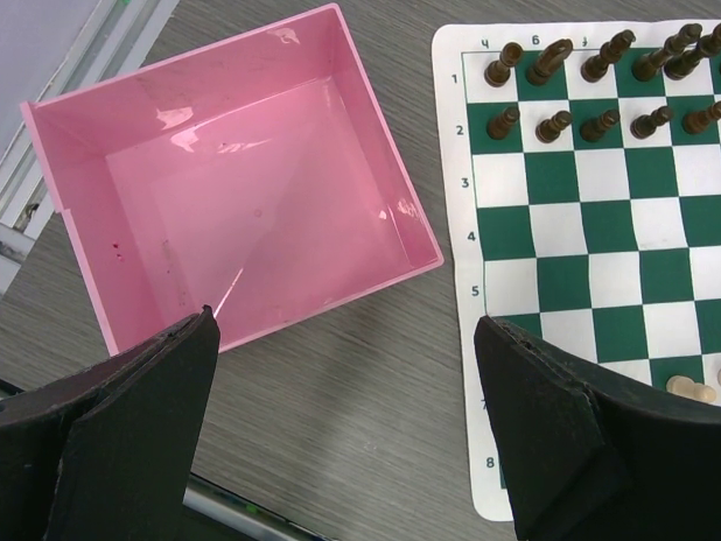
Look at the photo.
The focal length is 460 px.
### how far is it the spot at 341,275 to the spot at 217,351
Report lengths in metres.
0.153 metres

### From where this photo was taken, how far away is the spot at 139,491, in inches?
It's roughly 3.6 inches from the lens.

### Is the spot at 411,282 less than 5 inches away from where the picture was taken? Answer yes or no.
No.

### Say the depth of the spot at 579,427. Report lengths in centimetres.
That's 8.7 centimetres.

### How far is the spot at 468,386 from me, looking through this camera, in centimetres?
Maybe 29.6 centimetres.

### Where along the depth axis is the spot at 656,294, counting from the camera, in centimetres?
Roughly 31.2 centimetres.

